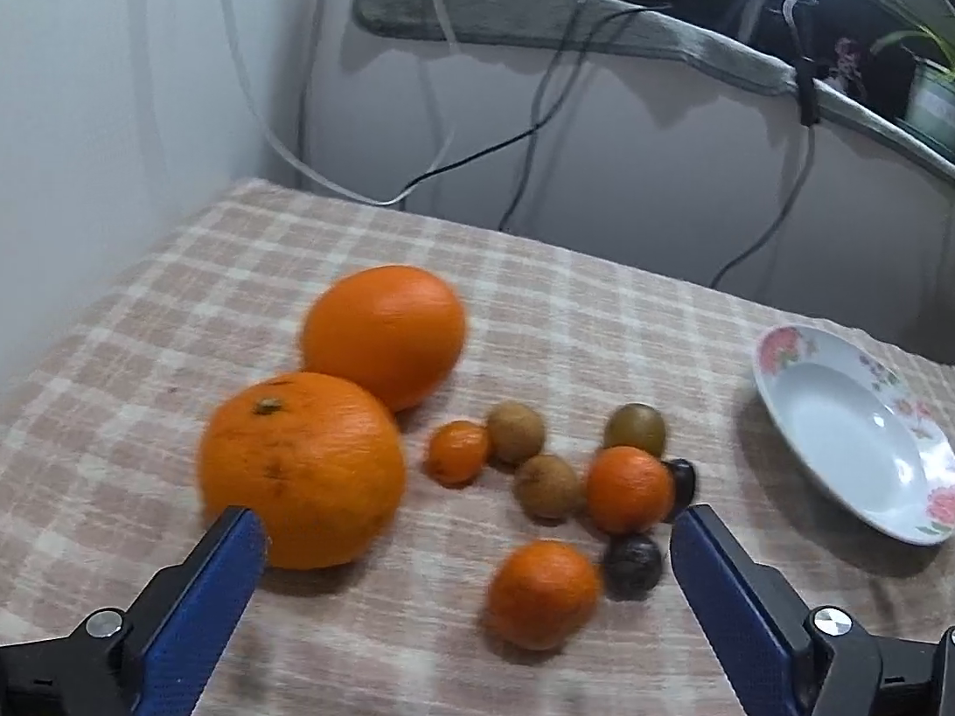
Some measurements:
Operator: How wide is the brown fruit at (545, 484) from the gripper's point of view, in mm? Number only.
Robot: 28
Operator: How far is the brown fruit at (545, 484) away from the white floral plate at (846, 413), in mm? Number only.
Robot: 243
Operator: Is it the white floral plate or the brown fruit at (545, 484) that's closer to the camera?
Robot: brown fruit
